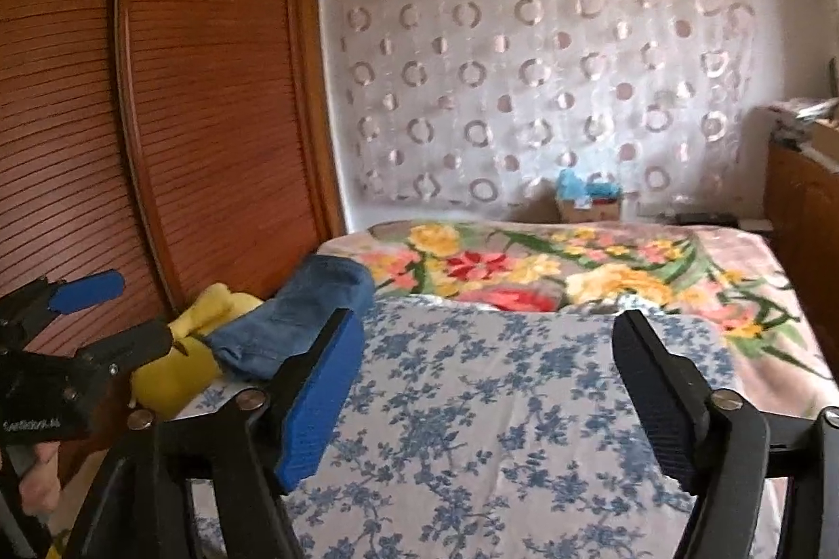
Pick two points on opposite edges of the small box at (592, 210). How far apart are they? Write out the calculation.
Actual size ≈ 30.9 cm
Edge pixels: (559, 210), (621, 210)
Size in the image = 621 - 559 = 62 px
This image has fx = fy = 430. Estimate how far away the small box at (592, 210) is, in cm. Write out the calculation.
Depth = focal length × actual size / size in the image = 430 × 30.9 / 62 = 214.3 cm
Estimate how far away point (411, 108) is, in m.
2.290
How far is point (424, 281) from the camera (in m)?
1.262
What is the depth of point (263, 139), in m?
1.137
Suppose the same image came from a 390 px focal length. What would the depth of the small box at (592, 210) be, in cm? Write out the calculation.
Depth = focal length × actual size / size in the image = 390 × 30.9 / 62 = 194.4 cm
